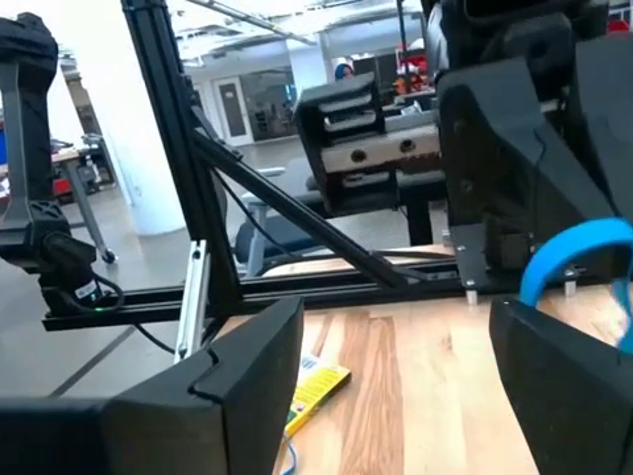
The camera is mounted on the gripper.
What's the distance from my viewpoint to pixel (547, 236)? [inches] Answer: Around 4.9in.
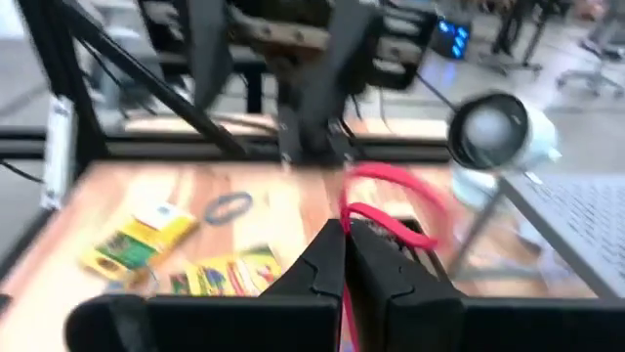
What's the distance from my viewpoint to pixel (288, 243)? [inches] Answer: Around 16.1in.
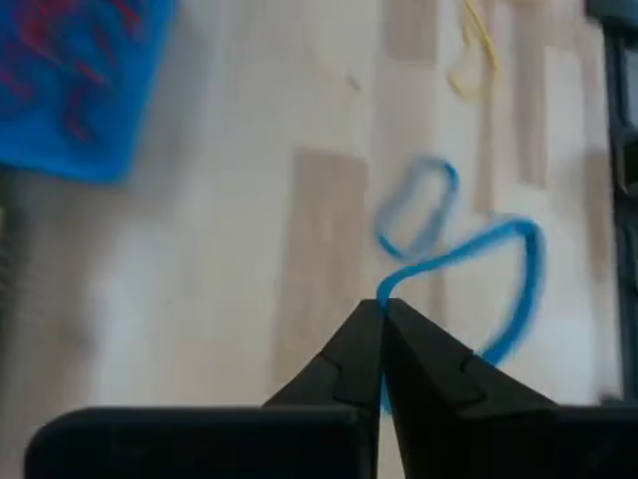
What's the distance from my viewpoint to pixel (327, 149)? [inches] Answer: Around 10.4in.
